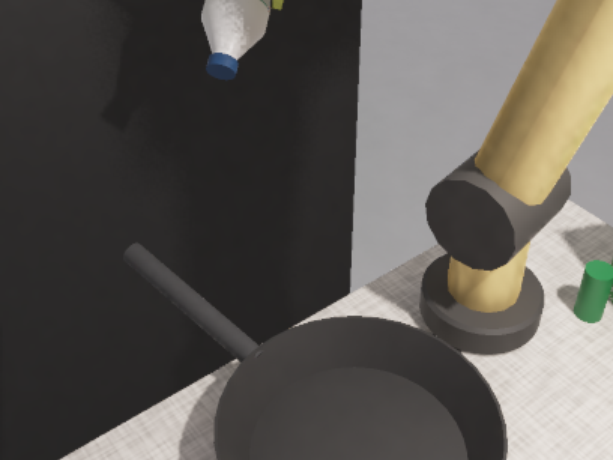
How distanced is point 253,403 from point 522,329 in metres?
0.261

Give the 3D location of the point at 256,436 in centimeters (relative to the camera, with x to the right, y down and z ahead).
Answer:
(-4.4, 17.9, 74.1)

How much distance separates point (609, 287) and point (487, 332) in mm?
132

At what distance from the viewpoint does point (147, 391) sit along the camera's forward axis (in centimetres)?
133.3

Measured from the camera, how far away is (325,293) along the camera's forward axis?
4.915 feet

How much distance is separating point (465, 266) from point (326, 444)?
8.06 inches

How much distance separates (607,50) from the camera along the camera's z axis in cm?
58.5

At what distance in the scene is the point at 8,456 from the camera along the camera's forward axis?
1215 millimetres

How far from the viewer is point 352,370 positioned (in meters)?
0.796

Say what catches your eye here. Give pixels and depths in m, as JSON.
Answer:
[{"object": "cylinder", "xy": [594, 290], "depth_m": 0.818}, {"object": "pan", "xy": [350, 427], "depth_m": 0.748}]

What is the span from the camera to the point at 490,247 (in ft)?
2.395

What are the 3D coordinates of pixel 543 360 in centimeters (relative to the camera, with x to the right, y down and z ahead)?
(22.6, 12.4, 81.0)

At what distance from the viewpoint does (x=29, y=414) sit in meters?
1.196

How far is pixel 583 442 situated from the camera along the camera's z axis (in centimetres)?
74.0
